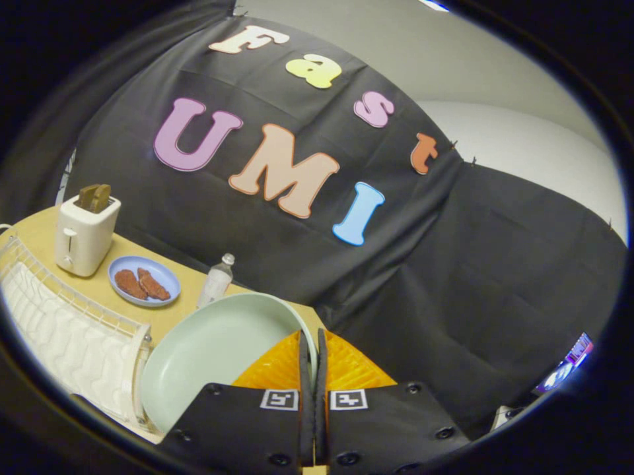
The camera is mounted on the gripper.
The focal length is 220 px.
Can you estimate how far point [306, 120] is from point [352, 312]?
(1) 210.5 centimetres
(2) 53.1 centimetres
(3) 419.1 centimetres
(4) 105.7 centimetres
(4) 105.7 centimetres
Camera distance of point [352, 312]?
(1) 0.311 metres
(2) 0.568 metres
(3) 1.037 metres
(3) 1.037 metres
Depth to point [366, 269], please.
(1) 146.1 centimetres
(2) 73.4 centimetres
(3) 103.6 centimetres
(3) 103.6 centimetres
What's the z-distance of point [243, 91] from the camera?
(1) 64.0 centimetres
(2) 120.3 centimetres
(1) 64.0 centimetres
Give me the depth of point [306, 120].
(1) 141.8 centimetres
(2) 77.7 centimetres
(2) 77.7 centimetres
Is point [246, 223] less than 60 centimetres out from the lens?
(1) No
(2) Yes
(1) No
